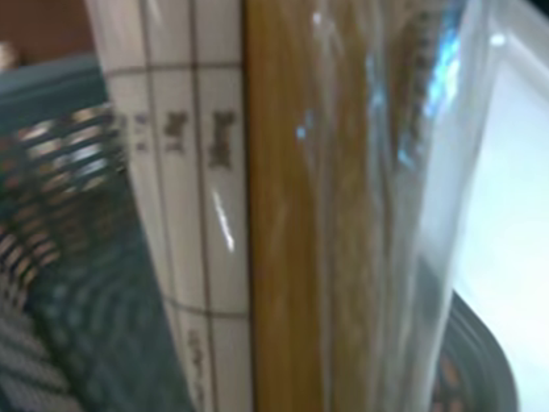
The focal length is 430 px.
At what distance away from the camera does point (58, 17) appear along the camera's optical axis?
79.5 centimetres

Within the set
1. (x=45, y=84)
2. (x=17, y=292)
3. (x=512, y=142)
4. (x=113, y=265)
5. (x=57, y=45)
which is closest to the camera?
(x=45, y=84)

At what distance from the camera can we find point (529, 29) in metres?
0.371

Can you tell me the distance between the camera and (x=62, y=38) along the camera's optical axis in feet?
2.525

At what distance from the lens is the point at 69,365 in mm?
453

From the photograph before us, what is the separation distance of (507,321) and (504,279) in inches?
2.33

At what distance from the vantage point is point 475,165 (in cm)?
44.2

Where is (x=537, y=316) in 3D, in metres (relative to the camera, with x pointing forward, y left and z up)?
(0.448, -0.293, -0.123)

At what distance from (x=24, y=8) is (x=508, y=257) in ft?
2.849

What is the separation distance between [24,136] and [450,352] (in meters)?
0.397

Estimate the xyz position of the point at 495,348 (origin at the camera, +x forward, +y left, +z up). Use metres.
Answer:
(0.327, -0.179, -0.115)

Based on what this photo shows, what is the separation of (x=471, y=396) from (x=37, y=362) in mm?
379

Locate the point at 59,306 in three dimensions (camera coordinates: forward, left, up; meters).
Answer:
(0.482, 0.233, -0.110)

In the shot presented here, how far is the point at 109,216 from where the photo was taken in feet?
1.605

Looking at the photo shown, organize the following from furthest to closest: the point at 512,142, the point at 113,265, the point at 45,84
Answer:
the point at 113,265, the point at 512,142, the point at 45,84

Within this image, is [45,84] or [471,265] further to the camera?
[471,265]

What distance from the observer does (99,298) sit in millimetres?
493

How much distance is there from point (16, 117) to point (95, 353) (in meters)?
0.249

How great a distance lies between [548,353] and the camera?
0.456m

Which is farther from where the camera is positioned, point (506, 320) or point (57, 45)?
point (57, 45)

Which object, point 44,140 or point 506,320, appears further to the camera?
point 506,320

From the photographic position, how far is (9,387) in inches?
11.66

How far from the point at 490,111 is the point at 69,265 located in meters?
0.483
